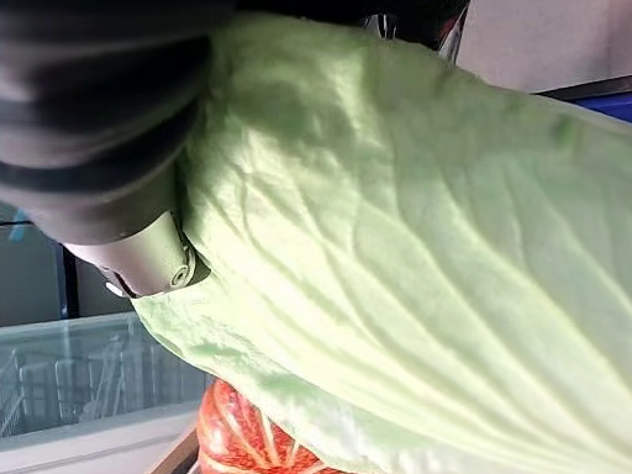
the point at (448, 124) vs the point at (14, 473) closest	the point at (448, 124)
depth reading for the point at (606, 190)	3 inches
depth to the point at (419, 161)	3 inches
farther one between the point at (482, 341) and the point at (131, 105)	the point at (482, 341)
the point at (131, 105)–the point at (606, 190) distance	3 inches
